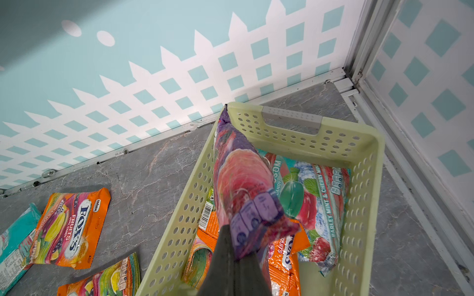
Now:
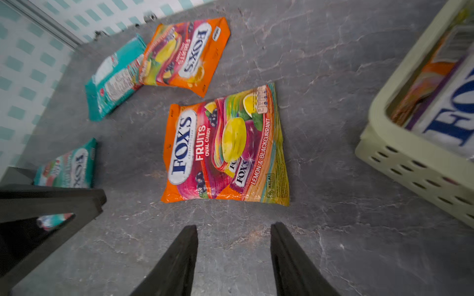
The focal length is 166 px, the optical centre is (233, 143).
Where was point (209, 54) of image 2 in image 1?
[91, 226]
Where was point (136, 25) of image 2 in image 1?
[35, 183]
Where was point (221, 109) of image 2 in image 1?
[96, 288]
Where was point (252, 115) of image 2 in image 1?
[116, 292]
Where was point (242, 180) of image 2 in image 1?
out of view
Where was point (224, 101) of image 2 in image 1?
[99, 280]
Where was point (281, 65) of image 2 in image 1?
[143, 229]
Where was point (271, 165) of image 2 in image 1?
out of view
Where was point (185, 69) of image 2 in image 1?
[71, 248]
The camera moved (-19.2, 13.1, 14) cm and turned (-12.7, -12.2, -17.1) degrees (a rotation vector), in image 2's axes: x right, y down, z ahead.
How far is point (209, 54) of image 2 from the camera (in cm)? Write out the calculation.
Same point in image 1: (91, 226)
Lens distortion: small, but non-square pixels can throw off triangulation
Depth ≈ 26.9 cm
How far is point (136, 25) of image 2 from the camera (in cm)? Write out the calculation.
Same point in image 1: (35, 183)
Lens distortion: small, but non-square pixels can throw off triangulation
Depth ≈ 44.7 cm
